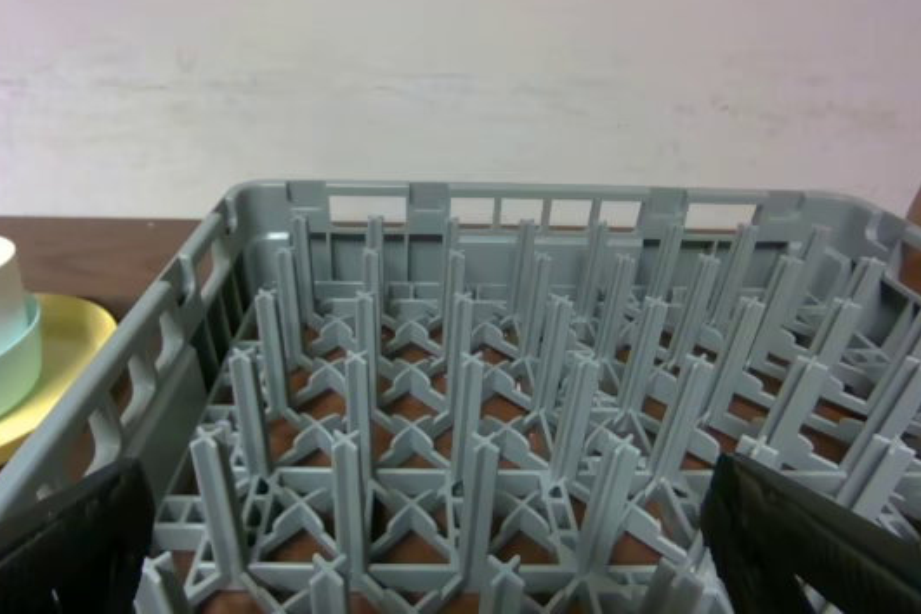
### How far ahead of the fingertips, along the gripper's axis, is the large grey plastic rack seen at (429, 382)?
22.8 centimetres

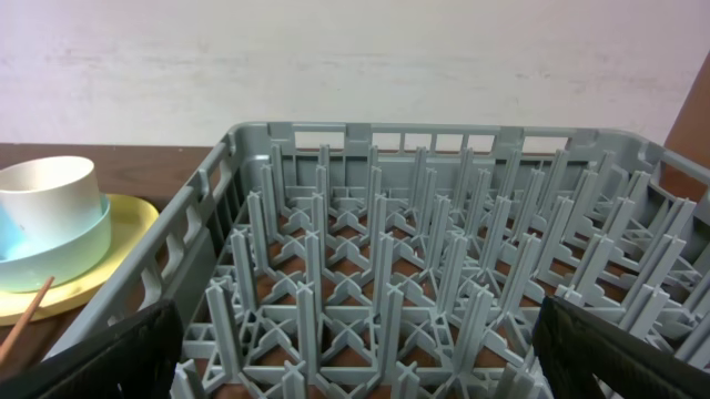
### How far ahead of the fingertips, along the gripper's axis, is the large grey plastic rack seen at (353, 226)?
28.3 centimetres

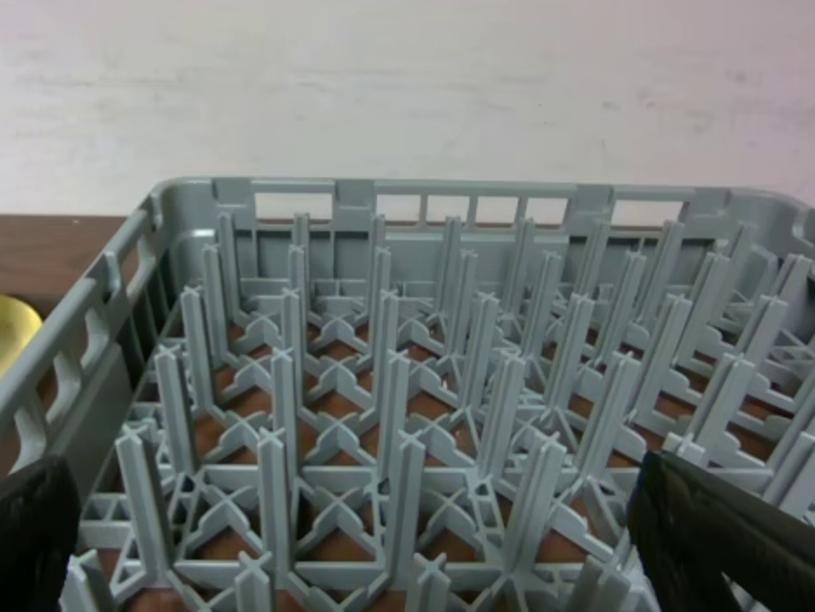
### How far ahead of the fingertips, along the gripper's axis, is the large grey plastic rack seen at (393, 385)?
15.4 centimetres

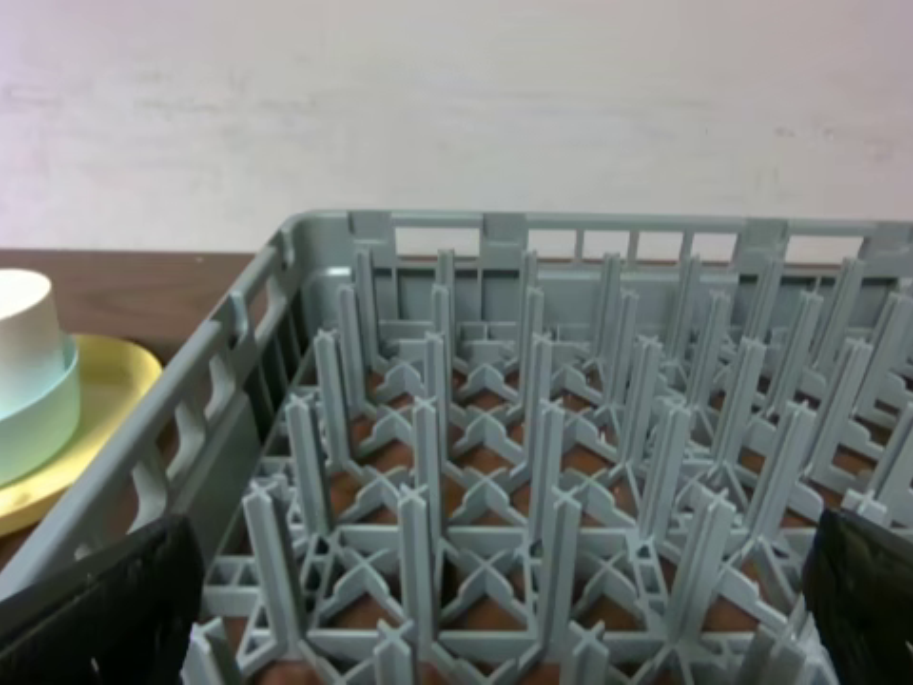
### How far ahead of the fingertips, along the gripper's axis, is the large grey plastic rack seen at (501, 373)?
29.6 centimetres

